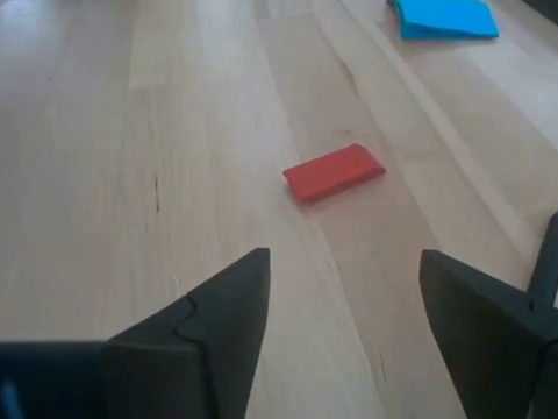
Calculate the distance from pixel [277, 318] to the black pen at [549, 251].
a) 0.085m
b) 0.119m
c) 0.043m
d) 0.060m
b
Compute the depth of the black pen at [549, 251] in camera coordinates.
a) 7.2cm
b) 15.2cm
b
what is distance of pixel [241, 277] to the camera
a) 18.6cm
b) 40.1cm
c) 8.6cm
c
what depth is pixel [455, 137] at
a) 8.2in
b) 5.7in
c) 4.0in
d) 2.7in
a
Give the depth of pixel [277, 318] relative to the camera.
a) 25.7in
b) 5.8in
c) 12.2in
b
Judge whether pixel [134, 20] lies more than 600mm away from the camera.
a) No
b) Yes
a
